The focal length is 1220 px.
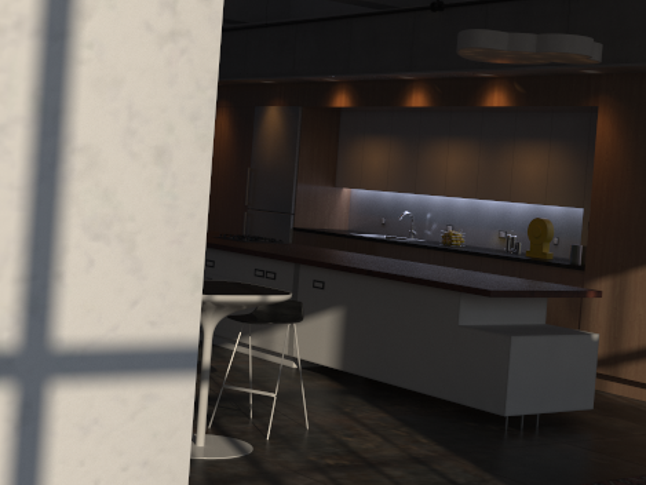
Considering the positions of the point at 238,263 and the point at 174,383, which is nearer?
the point at 174,383

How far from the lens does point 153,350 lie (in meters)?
1.41

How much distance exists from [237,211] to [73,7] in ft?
45.3

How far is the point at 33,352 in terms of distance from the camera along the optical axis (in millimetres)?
1326

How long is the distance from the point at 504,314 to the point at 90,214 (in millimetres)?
7822

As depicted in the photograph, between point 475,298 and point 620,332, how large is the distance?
6.54ft

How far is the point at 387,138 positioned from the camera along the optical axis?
1364cm

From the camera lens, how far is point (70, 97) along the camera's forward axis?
1.33m

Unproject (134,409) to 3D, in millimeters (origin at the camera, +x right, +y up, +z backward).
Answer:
(-215, -191, -1405)

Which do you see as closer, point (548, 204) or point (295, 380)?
point (295, 380)

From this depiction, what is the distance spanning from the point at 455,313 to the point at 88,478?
294 inches

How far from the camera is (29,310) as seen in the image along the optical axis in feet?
4.33

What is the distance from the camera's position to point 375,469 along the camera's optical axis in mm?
6980

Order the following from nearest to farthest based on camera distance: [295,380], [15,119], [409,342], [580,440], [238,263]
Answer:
[15,119]
[580,440]
[409,342]
[295,380]
[238,263]

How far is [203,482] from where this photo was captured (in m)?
6.41

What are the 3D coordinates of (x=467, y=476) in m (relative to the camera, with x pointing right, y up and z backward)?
(0.83, -1.33, -6.97)

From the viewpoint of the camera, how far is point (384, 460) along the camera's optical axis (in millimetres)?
7205

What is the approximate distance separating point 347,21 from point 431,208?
2271mm

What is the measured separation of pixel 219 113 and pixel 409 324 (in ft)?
23.1

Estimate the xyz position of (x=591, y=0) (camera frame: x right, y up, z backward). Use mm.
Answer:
(2200, 1981, -9903)

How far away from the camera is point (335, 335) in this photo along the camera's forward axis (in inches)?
389

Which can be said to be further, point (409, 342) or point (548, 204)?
point (548, 204)

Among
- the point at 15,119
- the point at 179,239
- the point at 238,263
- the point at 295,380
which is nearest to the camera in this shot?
the point at 15,119
